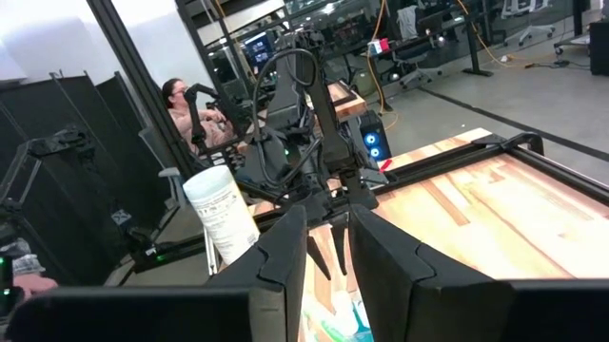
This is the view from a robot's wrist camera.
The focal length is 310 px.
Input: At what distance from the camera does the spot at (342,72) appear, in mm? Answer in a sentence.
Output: Along the camera's viewing axis, the spot at (342,72) is 4322mm out.
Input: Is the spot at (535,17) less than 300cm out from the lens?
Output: Nope
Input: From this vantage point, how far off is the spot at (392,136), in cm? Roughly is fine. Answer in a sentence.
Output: The camera sees the spot at (392,136) at a depth of 314cm.
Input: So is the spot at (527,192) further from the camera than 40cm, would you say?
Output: Yep
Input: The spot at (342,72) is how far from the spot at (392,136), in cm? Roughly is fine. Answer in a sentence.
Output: Taking depth into account, the spot at (392,136) and the spot at (342,72) are 160cm apart.
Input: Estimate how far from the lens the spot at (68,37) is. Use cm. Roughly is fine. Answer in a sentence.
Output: Measured from the camera, the spot at (68,37) is 322cm away.
